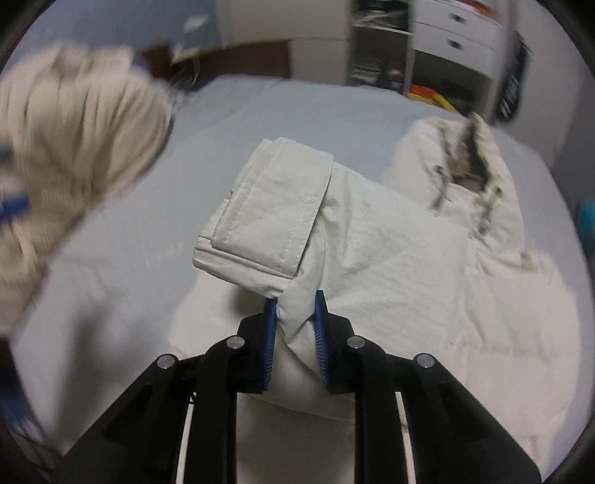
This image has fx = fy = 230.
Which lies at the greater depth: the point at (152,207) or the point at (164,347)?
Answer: The point at (152,207)
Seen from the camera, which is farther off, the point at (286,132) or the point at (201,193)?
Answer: The point at (286,132)
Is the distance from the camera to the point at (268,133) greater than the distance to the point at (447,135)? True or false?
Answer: True
